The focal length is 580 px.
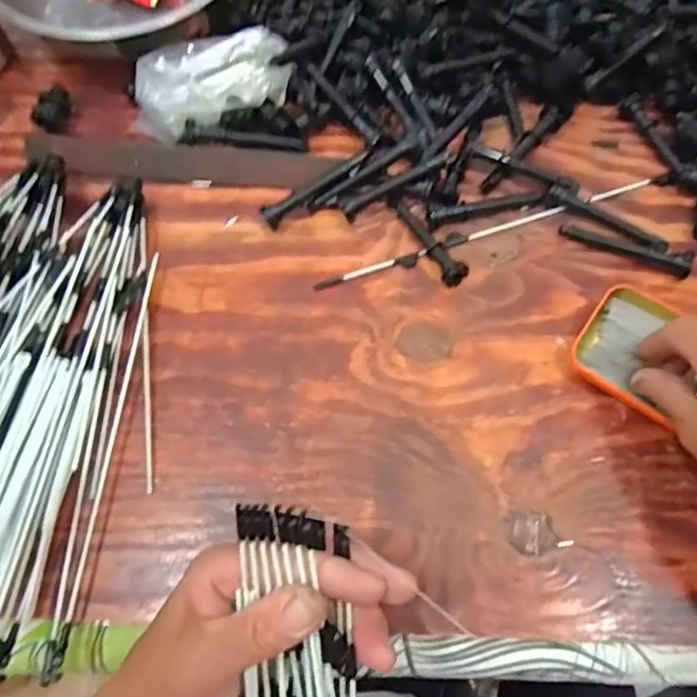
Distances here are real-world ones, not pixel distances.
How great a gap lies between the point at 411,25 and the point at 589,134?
0.601 ft

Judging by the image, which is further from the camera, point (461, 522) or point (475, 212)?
point (475, 212)

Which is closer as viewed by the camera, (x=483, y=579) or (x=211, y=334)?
(x=483, y=579)

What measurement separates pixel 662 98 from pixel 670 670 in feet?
1.42

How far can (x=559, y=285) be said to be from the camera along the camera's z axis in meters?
0.42

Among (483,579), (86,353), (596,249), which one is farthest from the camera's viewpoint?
(596,249)

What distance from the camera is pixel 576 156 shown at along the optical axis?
46.4 cm

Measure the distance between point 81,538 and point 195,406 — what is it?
0.325 ft

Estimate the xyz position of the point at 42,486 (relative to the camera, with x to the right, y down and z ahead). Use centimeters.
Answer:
(-17.7, 8.0, 35.7)

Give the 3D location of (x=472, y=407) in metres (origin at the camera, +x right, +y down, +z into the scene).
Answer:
(0.082, 0.039, 0.382)

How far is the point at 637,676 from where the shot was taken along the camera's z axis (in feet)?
1.10

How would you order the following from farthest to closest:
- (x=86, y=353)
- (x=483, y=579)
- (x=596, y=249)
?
(x=596, y=249)
(x=86, y=353)
(x=483, y=579)

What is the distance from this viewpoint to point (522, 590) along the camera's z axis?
33.4cm

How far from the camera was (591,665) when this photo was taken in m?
0.33

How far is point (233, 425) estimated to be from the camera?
0.39 metres

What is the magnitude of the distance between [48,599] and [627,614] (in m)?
0.33

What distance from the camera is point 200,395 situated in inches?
15.72

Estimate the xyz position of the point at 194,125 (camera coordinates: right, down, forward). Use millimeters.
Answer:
(-121, -178, 470)

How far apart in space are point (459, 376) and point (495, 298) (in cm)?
6.8

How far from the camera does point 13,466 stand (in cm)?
34.6

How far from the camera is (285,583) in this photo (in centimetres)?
27.6

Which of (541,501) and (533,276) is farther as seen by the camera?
(533,276)

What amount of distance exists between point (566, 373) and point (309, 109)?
0.936ft
